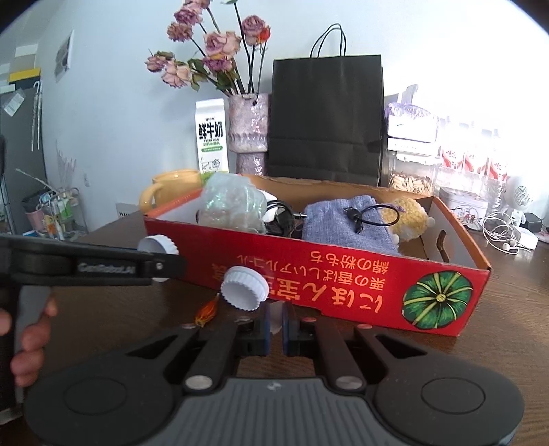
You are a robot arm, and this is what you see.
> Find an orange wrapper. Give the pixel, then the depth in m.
<205, 310>, 0.207 metres
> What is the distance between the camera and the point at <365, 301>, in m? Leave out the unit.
0.192
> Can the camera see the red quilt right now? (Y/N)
N.
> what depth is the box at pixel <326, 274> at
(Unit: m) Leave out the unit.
0.193
